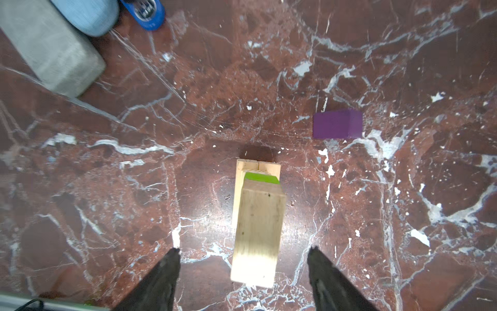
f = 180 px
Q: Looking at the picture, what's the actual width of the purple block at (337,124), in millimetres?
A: Around 30mm, I'd say.
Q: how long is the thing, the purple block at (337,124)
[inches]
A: 2.2in end to end.
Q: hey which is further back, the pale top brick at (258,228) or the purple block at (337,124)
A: It would be the purple block.
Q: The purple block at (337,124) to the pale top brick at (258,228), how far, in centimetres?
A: I get 14.8cm.
